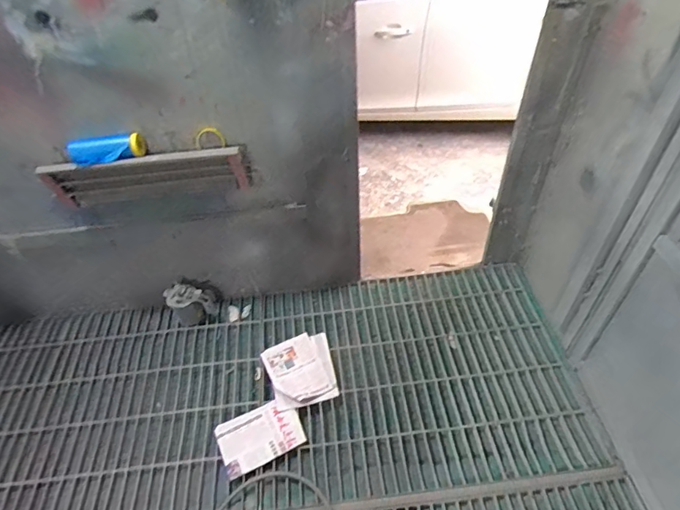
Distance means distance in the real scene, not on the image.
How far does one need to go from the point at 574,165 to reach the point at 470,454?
3.468 feet

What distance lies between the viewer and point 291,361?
1774 mm

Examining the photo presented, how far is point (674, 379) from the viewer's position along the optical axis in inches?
46.64

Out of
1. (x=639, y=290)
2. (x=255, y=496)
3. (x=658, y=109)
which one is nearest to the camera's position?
(x=658, y=109)

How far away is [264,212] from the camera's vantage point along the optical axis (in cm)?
170.2

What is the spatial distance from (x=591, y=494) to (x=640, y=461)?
6.86 inches

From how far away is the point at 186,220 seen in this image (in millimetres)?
1642

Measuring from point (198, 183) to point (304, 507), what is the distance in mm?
1105

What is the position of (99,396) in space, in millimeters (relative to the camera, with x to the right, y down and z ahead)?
(-933, 548, 1745)

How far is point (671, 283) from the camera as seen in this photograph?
1.173 metres

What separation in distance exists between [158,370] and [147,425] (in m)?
0.217

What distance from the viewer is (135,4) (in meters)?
1.203

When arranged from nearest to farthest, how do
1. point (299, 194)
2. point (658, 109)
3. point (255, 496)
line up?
point (658, 109), point (255, 496), point (299, 194)

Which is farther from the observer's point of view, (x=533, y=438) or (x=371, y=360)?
(x=371, y=360)

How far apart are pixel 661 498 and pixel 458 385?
65.4cm

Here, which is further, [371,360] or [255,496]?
[371,360]

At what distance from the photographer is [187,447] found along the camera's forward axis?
1.575m

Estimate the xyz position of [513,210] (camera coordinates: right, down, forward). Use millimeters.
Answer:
(711, -182, 1841)

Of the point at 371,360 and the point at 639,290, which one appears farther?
the point at 371,360

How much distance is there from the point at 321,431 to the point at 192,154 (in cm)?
103.7

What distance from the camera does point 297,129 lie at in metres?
1.510

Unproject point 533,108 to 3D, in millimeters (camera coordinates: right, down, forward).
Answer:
(656, -495, 1523)

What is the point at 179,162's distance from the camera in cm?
143.1
